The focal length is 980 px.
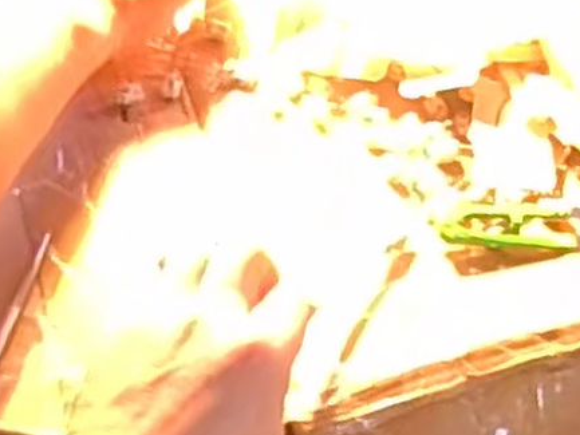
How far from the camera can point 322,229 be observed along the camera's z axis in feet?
1.605

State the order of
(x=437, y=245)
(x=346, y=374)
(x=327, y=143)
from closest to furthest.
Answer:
(x=346, y=374)
(x=437, y=245)
(x=327, y=143)

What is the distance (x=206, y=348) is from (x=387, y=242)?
160mm

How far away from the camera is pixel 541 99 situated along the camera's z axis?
1.707 ft

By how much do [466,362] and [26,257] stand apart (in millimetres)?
209

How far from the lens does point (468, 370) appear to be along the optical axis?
43.3 centimetres

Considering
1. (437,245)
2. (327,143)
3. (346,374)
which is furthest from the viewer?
(327,143)

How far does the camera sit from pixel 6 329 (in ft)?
1.461

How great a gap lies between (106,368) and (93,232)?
0.463 feet

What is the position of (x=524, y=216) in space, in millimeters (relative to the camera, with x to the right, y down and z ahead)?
(117, -1, 485)

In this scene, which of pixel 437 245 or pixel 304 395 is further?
pixel 437 245

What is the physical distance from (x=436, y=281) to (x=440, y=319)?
0.020m

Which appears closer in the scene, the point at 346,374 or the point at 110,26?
the point at 346,374

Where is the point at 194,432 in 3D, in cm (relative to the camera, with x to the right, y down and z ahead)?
(-3.1, 7.2, 33.1)

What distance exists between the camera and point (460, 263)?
0.472 metres

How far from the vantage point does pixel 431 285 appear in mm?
463

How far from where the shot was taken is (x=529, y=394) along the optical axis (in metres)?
0.442

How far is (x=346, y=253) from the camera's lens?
47.7 centimetres

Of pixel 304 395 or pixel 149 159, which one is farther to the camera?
pixel 149 159

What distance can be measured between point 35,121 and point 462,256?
0.208 meters

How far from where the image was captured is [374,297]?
1.506ft

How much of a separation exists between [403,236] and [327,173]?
0.188 ft

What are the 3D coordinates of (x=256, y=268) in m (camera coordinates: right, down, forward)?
(-0.013, 0.020, 0.382)
